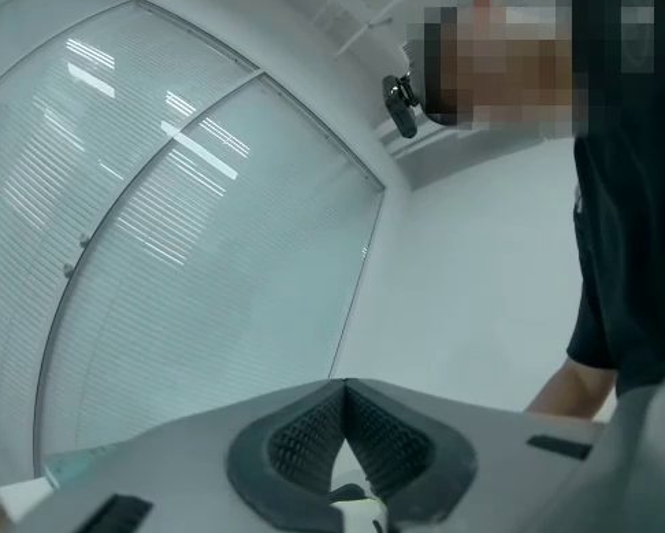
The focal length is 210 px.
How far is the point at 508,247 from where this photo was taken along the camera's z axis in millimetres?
860

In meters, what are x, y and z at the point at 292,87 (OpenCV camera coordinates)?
(-0.255, -1.111, 1.046)

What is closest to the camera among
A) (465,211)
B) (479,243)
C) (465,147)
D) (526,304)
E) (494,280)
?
(526,304)

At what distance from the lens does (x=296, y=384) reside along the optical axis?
2.690 ft

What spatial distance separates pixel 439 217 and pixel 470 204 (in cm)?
21.7

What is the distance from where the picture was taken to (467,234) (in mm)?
1084

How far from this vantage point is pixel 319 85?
1201mm

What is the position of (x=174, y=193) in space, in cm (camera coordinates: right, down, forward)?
(-58.6, -27.4, 64.5)

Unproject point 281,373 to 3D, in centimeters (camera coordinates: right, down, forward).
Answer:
(-21.7, 44.5, 79.0)

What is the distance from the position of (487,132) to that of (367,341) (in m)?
1.964

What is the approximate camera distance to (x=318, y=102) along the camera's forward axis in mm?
1169

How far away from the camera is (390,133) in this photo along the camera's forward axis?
1463 mm

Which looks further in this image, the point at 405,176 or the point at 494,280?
the point at 405,176

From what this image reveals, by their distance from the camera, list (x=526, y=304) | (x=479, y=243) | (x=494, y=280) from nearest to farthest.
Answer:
(x=526, y=304)
(x=494, y=280)
(x=479, y=243)

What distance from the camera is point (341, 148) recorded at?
126.3 centimetres

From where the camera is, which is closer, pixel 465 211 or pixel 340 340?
pixel 340 340

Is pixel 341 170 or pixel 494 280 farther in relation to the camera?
pixel 341 170

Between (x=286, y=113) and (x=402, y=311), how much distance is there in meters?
1.344

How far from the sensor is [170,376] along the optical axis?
1.773ft

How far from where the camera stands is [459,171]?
4.521 ft

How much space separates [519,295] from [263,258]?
44.82 inches

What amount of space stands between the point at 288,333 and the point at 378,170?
1275 mm

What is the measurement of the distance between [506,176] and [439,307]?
992mm
